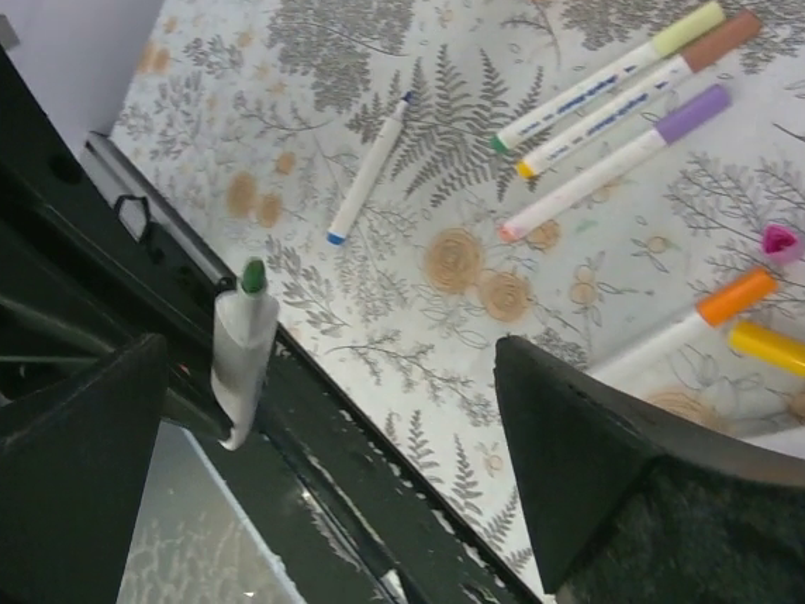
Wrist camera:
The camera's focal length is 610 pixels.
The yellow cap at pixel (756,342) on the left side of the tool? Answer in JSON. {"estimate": false}
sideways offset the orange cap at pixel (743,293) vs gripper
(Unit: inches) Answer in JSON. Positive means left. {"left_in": -6.9}
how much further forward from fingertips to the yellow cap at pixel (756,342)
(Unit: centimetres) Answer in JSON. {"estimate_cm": 5.6}
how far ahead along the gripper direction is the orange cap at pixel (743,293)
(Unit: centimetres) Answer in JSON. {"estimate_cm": 7.6}
